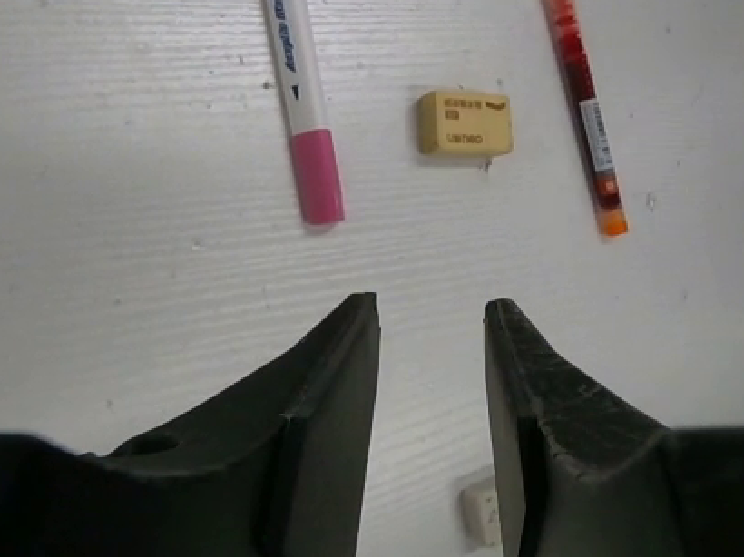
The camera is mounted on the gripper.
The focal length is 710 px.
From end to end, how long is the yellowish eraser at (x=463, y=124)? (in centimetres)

I'd put the yellowish eraser at (x=463, y=124) at 3.6 cm.

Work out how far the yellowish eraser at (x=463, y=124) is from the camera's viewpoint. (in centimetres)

25.4 cm, roughly.

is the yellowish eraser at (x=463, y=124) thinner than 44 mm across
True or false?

True

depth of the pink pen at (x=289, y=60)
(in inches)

It's about 9.0 in away.

